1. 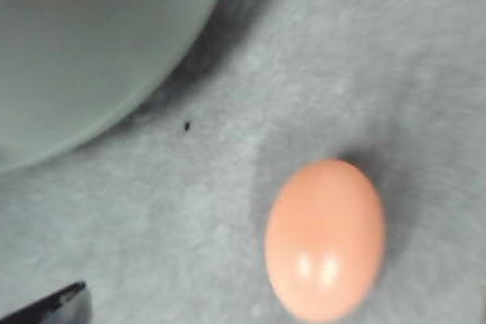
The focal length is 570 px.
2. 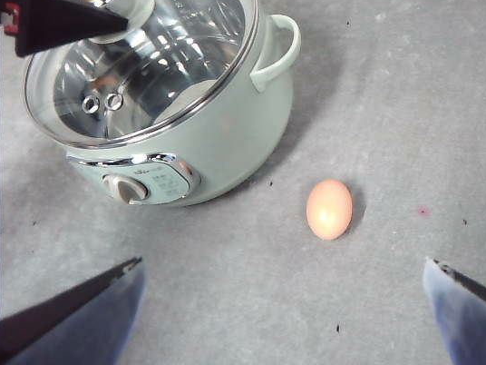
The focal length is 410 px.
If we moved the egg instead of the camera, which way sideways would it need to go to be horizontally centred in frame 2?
left
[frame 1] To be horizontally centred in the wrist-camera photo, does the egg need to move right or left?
left
